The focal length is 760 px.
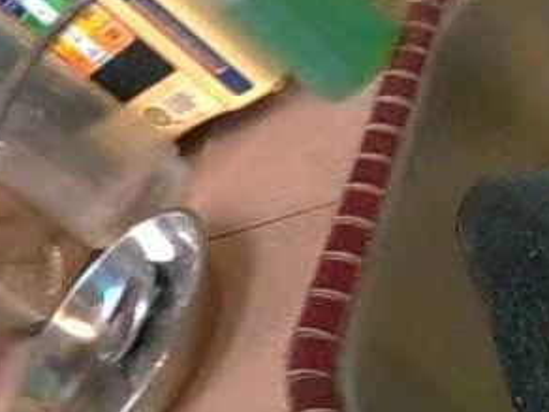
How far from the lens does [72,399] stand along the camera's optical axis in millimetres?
434

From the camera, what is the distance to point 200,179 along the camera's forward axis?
19.86 inches

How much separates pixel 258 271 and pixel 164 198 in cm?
13.9

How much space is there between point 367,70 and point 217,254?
13.0 cm

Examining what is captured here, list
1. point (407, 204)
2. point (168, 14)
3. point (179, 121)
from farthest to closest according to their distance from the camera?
point (179, 121) → point (168, 14) → point (407, 204)

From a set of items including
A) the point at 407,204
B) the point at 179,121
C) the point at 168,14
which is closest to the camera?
the point at 407,204

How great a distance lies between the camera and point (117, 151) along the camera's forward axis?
49.1 centimetres

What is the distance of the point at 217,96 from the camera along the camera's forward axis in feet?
1.527

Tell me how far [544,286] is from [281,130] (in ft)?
1.241

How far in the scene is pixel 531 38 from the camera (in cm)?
43.1

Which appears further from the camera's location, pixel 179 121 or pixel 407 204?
pixel 179 121

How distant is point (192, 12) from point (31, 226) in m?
0.197

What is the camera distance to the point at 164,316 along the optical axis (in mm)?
420

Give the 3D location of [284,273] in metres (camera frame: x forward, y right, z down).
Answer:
(0.365, 0.003, 0.032)

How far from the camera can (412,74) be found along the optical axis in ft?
1.323

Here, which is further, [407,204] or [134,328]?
[134,328]

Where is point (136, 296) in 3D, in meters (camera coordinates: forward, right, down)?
(0.440, -0.082, 0.053)

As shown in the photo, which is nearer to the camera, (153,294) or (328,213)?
(328,213)

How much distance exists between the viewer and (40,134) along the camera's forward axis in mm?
472

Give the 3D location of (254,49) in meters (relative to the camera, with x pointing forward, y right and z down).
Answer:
(0.433, -0.012, -0.090)

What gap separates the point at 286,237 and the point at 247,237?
0.112 feet

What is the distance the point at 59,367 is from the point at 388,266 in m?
0.217

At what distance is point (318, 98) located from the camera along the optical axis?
447 millimetres
